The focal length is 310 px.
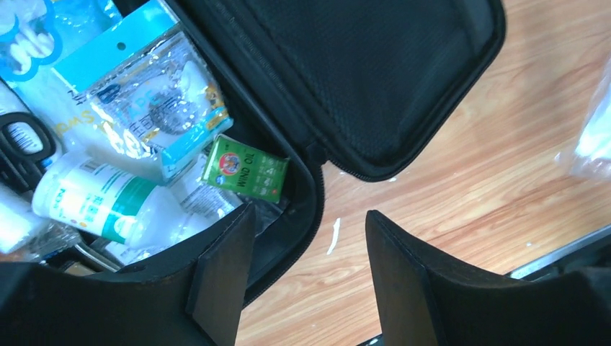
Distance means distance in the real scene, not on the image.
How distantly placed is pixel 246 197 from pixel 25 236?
0.454 ft

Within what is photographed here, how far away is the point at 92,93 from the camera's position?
0.20 m

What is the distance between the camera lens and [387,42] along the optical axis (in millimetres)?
201

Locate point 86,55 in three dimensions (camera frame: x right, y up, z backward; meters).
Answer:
(-0.139, 0.075, -0.191)

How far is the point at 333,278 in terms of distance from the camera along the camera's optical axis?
0.919ft

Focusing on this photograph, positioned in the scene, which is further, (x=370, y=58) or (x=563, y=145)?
(x=563, y=145)

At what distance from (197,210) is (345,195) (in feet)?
0.40

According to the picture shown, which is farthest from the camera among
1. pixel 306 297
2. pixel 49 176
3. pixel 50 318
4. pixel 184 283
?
pixel 306 297

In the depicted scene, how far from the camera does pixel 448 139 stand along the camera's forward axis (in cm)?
28.0

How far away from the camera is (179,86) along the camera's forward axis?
0.21 metres

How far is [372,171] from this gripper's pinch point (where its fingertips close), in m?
0.05

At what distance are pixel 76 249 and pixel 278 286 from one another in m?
0.15

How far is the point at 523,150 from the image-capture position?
29.5cm

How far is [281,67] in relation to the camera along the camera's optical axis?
0.525ft

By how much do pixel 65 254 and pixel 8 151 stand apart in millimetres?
76

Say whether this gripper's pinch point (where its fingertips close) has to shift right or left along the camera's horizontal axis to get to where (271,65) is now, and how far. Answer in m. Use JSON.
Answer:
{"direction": "left", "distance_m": 0.019}

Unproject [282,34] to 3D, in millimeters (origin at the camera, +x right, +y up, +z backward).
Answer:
(-15, 74, -164)

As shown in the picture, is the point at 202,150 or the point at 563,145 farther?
the point at 563,145

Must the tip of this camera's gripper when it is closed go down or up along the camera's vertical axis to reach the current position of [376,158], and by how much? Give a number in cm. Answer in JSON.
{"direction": "up", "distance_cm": 2.9}

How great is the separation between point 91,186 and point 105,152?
0.120 feet

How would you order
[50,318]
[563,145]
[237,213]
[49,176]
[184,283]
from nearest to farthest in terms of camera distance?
1. [50,318]
2. [184,283]
3. [237,213]
4. [49,176]
5. [563,145]

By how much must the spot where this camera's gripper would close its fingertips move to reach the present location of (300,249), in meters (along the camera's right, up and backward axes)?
(-0.005, -0.025, -0.036)

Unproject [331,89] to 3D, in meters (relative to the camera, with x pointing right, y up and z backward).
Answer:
(0.011, 0.048, -0.171)

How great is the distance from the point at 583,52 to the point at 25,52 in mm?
448

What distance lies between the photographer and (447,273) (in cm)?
7.3

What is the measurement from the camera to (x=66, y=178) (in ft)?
0.59

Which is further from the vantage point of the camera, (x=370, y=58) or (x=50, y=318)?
(x=370, y=58)
